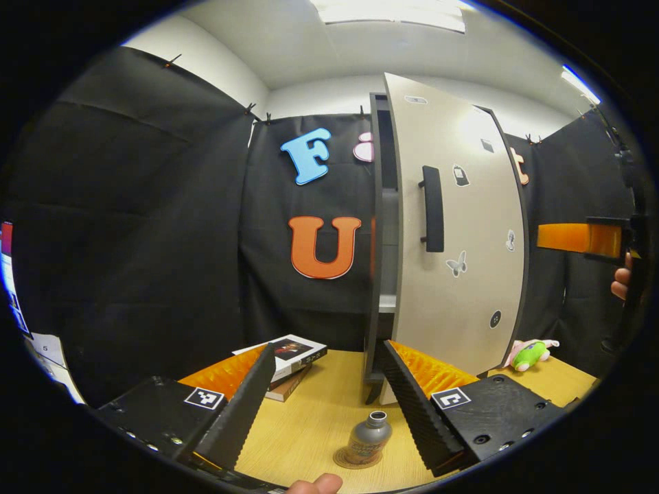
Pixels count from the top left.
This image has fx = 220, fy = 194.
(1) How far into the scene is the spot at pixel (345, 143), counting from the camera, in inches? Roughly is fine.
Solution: 39
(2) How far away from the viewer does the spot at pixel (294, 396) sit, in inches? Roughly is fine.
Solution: 18
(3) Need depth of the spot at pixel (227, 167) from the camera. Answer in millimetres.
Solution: 851
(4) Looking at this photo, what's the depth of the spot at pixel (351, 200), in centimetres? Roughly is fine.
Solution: 90
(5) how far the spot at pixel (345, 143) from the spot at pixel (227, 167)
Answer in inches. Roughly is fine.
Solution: 23
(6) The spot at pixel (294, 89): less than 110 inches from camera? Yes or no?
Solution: Yes
